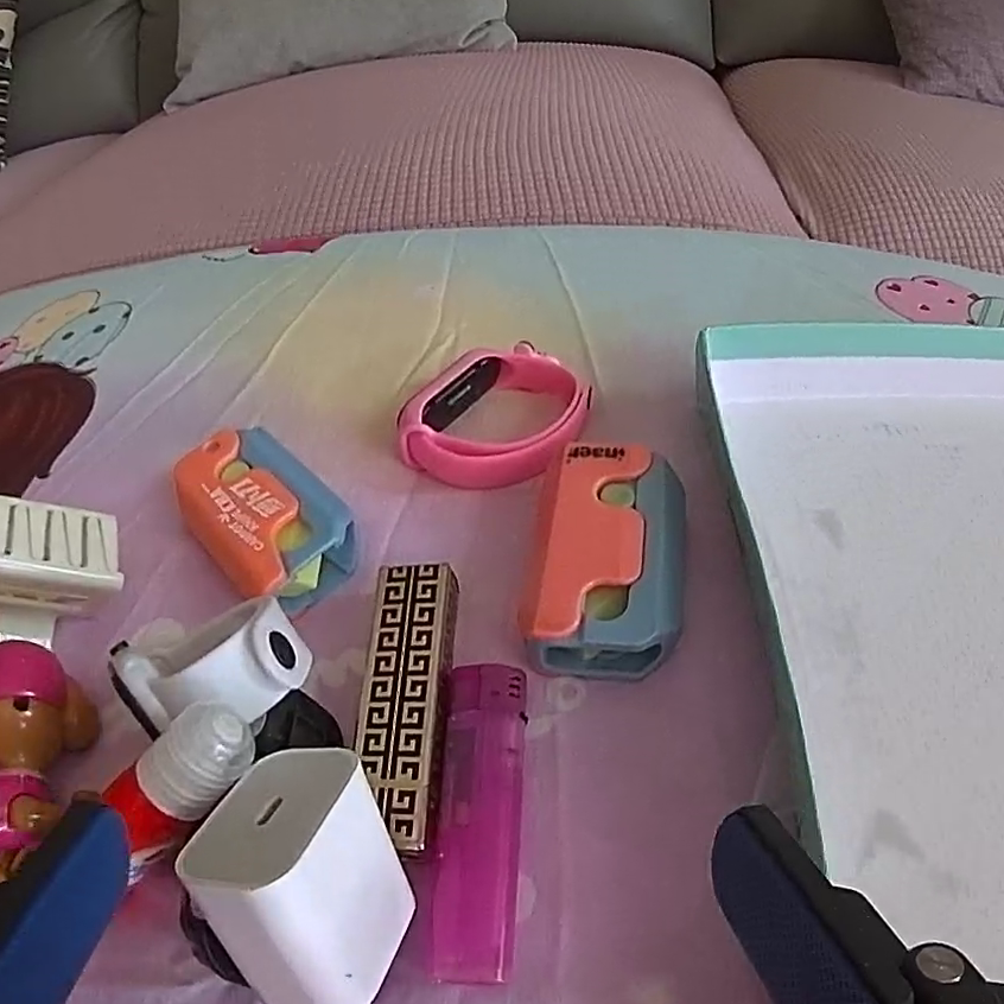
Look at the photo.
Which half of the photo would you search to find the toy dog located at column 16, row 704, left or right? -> left
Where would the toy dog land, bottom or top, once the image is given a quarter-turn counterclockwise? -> bottom
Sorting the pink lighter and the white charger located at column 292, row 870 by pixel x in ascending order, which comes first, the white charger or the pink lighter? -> the white charger
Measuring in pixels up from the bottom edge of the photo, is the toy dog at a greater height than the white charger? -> yes
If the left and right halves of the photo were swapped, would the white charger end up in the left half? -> no
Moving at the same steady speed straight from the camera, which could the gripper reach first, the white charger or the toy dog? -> the white charger
